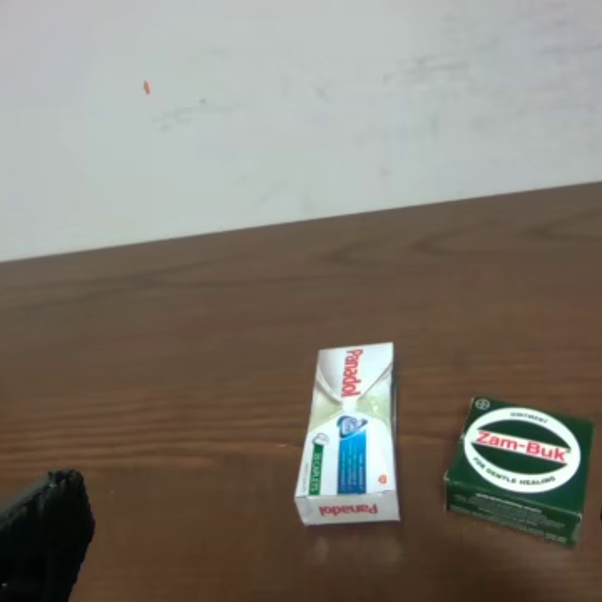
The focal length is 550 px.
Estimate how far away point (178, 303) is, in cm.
50.0
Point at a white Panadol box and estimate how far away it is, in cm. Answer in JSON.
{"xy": [346, 484], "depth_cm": 26.8}
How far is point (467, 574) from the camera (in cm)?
24.6
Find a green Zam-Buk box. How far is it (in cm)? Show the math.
Position in the image: (520, 462)
Endpoints: (456, 452), (586, 485)
Size in the image = √((586 − 456)² + (485 − 452)²) = 134 px
True size ≈ 6.1 cm
Depth = focal length × true size ÷ size in the image = 550 × 6.1 ÷ 134 = 25.0 cm
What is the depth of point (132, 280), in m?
0.55
